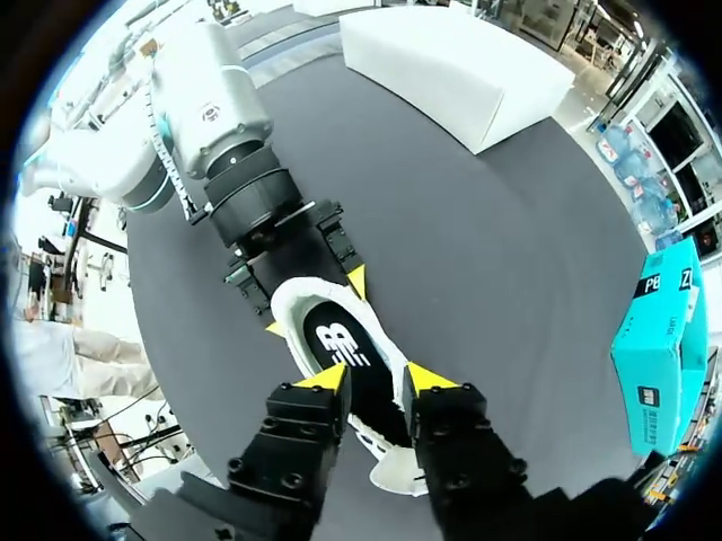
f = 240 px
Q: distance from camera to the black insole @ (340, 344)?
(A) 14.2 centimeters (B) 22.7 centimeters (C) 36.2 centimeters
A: (B)
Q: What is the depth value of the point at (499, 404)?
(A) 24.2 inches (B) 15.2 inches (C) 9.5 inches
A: (C)
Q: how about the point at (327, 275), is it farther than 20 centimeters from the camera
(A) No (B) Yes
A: (B)
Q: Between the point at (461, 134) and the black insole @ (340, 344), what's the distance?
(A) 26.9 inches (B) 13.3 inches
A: (B)
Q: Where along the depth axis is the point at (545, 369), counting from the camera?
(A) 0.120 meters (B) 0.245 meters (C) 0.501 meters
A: (B)
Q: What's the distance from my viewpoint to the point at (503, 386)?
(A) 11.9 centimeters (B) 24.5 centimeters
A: (B)
